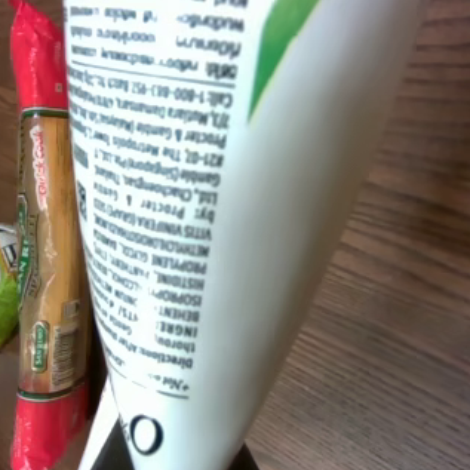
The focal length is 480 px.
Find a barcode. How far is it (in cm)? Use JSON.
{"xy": [65, 334], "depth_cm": 31.0}
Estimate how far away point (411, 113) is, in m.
0.21
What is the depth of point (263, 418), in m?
0.27
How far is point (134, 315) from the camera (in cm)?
5.6
